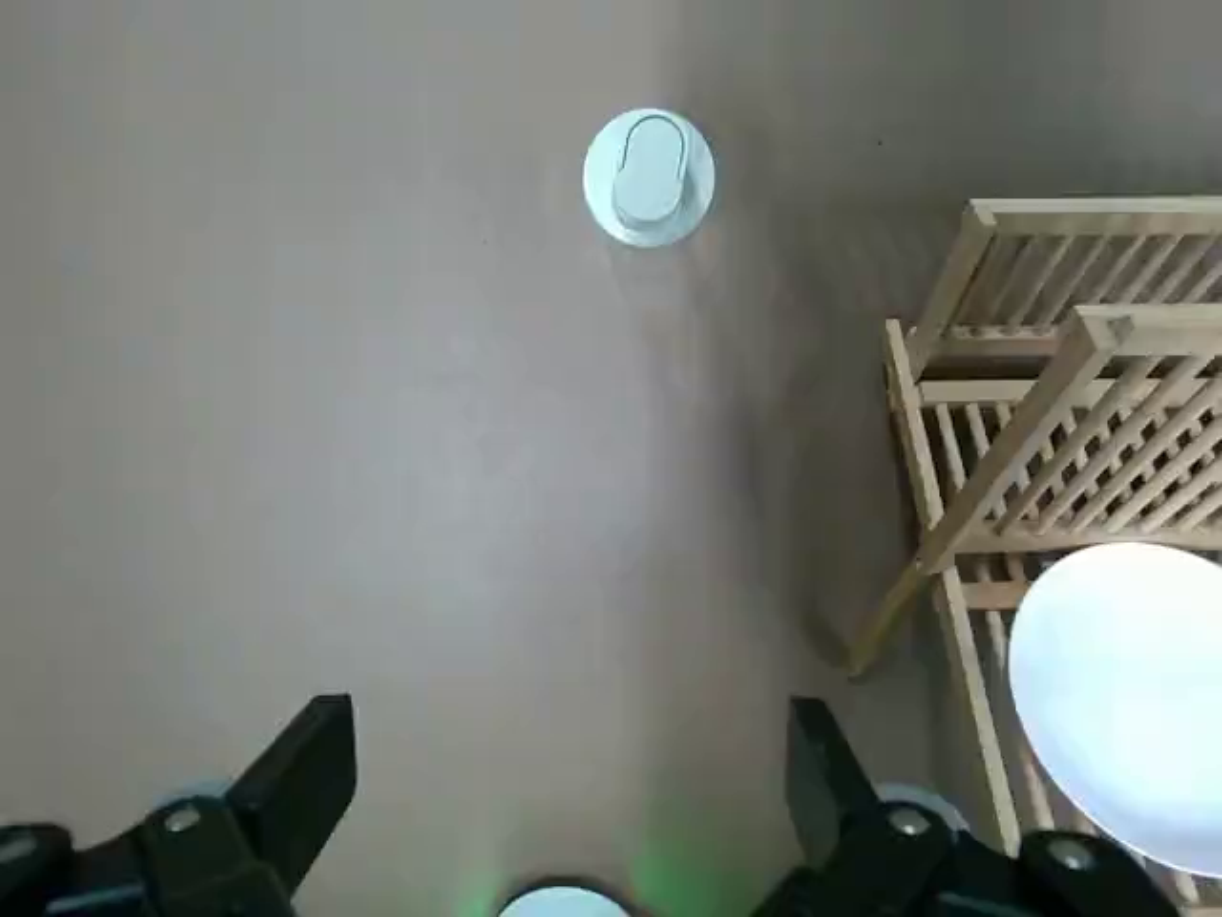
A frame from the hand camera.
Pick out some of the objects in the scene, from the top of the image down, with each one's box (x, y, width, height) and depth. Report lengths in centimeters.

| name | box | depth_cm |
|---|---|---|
| wooden dish rack | [850, 197, 372, 657] | 32.3 |
| white plate | [1008, 543, 214, 334] | 45.9 |

